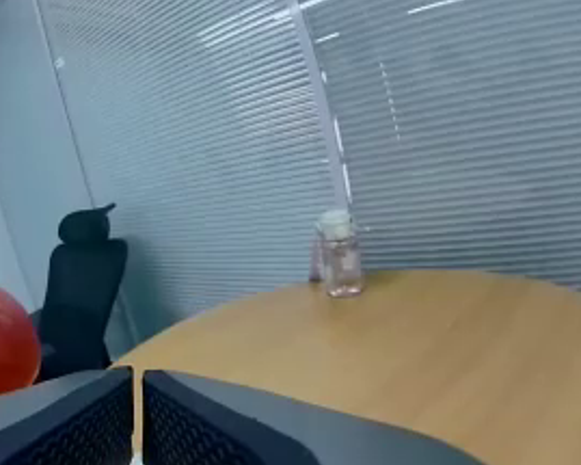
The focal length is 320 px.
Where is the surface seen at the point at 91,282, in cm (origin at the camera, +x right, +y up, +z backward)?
(-65.2, -18.5, -96.3)

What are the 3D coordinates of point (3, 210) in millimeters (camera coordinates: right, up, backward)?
(-1749, 113, -1493)

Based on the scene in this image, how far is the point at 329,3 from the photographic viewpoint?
2.551 ft

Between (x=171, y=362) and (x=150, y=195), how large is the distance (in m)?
0.739

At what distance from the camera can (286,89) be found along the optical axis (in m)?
0.887

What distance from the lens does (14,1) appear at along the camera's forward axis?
0.973 meters

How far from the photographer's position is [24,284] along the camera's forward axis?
1.653m

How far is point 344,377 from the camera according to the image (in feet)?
1.675

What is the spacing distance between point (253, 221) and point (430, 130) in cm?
55.0

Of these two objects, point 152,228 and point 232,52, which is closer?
point 232,52

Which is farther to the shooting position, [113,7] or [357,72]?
[113,7]

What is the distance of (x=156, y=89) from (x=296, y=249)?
697mm

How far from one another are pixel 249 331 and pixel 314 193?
0.456 m

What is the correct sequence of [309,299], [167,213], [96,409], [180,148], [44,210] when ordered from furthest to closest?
[44,210] → [167,213] → [180,148] → [309,299] → [96,409]

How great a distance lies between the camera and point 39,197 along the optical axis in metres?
1.329

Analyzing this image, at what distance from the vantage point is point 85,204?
1239 millimetres

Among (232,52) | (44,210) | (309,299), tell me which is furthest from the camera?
(44,210)

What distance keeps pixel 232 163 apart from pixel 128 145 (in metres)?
0.431

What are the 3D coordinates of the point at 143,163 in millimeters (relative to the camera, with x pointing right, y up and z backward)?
(-515, 254, -1087)

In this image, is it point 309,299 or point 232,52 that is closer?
point 309,299

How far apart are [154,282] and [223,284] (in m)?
0.327

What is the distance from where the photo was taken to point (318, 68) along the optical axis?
0.844 meters

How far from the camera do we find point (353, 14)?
2.542 ft
